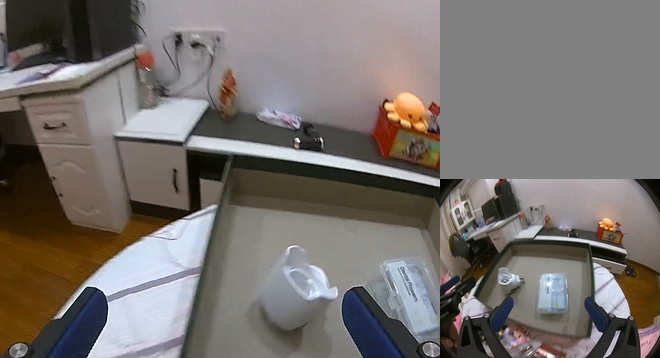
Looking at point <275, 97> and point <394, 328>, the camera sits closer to point <394, 328>.
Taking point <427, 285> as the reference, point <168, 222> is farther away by 110.5cm.
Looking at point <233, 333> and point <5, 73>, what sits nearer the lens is point <233, 333>.
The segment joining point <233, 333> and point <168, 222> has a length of 113.0cm.
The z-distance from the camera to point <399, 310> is 18.9cm.
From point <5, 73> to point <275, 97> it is 143.6cm.
